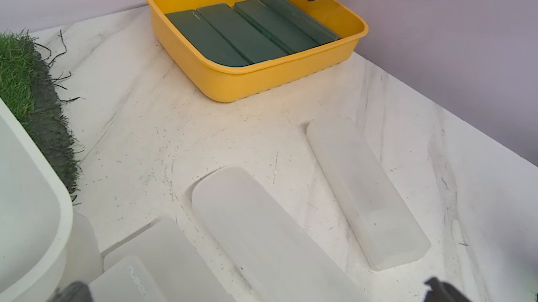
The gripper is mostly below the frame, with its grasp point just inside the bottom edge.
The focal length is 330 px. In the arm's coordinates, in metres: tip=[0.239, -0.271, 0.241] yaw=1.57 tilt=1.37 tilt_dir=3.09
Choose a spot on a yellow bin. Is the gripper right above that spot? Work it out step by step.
Yellow bin: pixel (227, 84)
Where the gripper would land: below the image
Error right in the image ~ -0.015 m
Error up in the image ~ 0.333 m
Image right, in the arm's axes = (cos(yaw), sin(yaw)) = (cos(1.57), sin(1.57)) = (0.001, 1.000)
Image up, in the arm's axes = (-sin(yaw), cos(yaw)) = (-1.000, 0.001)
Move = error right * image right + error up * image up = -0.015 * (0.001, 1.000) + 0.333 * (-1.000, 0.001) = (-0.333, -0.015) m
New position = tip + move = (0.239, -0.271) + (-0.333, -0.015) = (-0.094, -0.286) m
Distance to move = sqrt((-0.333)**2 + (-0.015)**2) = 0.333 m
Lined up (within 0.02 m)? 0.333 >= 0.02, so no
